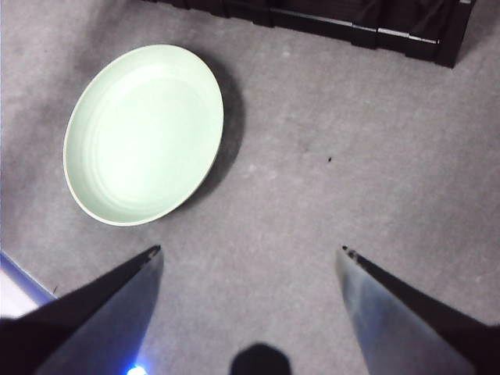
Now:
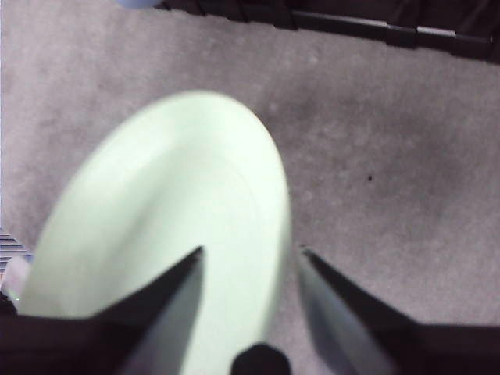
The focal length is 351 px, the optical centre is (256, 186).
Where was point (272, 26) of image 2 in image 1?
[250, 22]
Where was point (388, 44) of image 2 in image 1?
[353, 44]
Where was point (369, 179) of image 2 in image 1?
[329, 160]
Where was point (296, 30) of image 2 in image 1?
[272, 27]
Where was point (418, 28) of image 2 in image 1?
[378, 29]
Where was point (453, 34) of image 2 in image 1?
[407, 35]
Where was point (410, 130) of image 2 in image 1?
[367, 117]
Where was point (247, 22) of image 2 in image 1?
[228, 17]
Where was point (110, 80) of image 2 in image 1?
[87, 62]
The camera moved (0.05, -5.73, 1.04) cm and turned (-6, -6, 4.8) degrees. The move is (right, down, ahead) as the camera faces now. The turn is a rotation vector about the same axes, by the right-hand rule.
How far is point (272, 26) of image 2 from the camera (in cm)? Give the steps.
In image 1: (250, 22)
Lens distortion: small
Corrected for the turn = (250, 22) rotated by (6, 6, -4.8) degrees = (271, -26)
Parallax in y = -26 - 26 = -52 px
Pixels from centre = -26 - 186 = -212 px
Depth = (focal length * move down - pixels from centre * move ahead) / parallax = (351 * (-5.73) - (-212) * 1.04) / (-52) = (-2011.23 - (-220.48)) / (-52) = -1790.75 / (-52) = 34.4 cm
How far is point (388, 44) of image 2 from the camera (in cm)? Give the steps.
In image 1: (353, 44)
Lens distortion: small
Corrected for the turn = (353, 44) rotated by (6, 6, -4.8) degrees = (385, -17)
Parallax in y = -17 - 44 = -61 px
Pixels from centre = -17 - 186 = -203 px
Depth = (focal length * move down - pixels from centre * move ahead) / parallax = (351 * (-5.73) - (-203) * 1.04) / (-61) = (-2011.23 - (-211.12)) / (-61) = -1800.11 / (-61) = 29.5 cm
